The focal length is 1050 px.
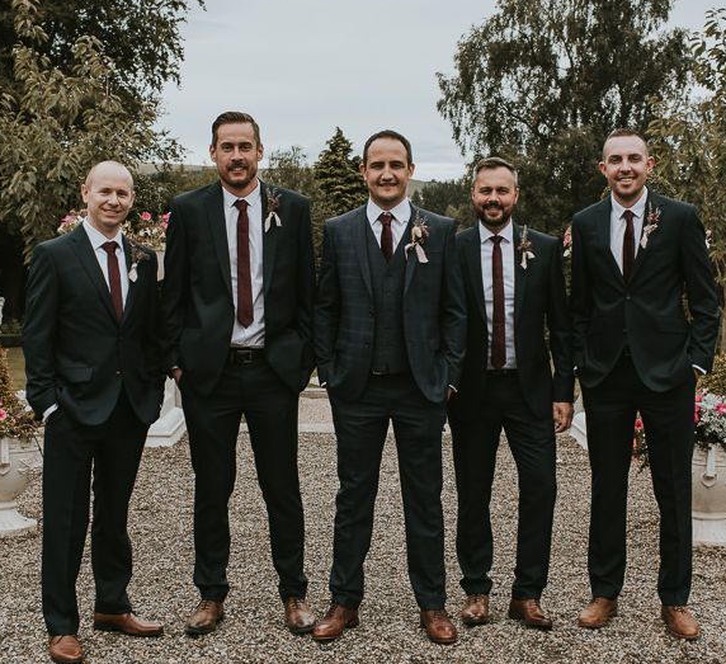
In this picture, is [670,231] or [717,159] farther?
[717,159]

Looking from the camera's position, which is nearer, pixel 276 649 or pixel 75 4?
pixel 276 649

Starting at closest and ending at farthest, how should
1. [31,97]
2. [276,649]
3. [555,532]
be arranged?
1. [276,649]
2. [555,532]
3. [31,97]

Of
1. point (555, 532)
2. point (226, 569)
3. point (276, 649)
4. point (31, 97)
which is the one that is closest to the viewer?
point (276, 649)

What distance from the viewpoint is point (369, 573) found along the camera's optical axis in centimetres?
562

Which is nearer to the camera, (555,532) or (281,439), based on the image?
(281,439)

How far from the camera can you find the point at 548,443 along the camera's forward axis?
15.4 ft

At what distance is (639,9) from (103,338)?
28.2 metres

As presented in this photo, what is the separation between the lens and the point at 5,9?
89.5ft

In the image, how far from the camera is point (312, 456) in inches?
379

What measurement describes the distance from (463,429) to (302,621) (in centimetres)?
109

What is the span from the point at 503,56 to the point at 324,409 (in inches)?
770

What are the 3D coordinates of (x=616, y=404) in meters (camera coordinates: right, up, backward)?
(1.13, -0.32, -4.67)

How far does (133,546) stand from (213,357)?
224cm

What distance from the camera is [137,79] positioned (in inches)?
1149

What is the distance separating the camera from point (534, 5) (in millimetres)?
29565

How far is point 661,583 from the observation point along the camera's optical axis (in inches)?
184

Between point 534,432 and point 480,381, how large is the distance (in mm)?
340

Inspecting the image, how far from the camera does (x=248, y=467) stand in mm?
8887

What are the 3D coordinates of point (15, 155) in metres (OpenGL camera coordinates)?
(-3.65, 1.86, -11.16)

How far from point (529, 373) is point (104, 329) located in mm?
1834

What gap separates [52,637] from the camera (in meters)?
4.36

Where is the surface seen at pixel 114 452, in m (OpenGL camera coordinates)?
(-1.05, -0.51, -4.51)
